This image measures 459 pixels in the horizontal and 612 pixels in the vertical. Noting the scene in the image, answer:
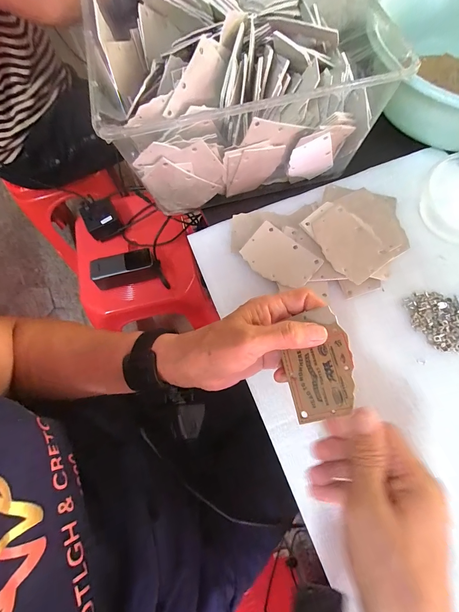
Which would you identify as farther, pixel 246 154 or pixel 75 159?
pixel 75 159

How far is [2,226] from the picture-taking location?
1507 mm

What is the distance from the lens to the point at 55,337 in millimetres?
305

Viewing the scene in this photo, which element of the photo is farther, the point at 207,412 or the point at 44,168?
the point at 44,168

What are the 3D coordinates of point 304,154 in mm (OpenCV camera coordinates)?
(88, -175, 330)

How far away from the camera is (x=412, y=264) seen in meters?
0.333

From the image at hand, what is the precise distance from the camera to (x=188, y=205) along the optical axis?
379mm

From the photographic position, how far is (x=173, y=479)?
1.086 ft

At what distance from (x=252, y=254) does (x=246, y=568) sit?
1.250ft

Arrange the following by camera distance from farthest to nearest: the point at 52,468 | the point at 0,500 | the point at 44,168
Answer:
the point at 44,168, the point at 52,468, the point at 0,500

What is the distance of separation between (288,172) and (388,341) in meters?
0.232

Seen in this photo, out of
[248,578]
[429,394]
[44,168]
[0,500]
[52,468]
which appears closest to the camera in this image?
[0,500]

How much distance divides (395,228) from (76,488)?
1.302ft

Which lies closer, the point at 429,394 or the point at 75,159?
the point at 429,394

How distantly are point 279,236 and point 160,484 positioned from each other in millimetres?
301

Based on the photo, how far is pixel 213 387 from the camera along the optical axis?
0.856 ft

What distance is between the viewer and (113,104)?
0.353 m

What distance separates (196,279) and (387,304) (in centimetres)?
45.2

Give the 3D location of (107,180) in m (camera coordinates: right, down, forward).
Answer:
(-0.358, -0.374, 0.875)

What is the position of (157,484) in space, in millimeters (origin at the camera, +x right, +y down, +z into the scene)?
(-73, 186, 313)

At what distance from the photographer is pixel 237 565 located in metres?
0.354

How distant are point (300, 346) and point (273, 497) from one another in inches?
11.67

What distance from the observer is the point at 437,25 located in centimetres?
40.7
